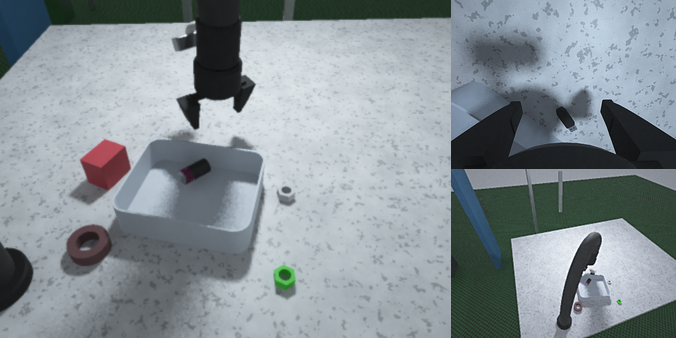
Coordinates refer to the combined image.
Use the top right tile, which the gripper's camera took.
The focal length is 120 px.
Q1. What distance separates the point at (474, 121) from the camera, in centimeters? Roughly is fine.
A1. 19

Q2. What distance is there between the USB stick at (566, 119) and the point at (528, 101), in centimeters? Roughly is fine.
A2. 6

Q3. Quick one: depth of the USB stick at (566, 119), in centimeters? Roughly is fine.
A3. 18

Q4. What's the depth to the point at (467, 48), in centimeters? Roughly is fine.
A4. 15

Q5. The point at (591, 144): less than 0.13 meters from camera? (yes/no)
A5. no

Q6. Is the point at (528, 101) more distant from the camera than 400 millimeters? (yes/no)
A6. no

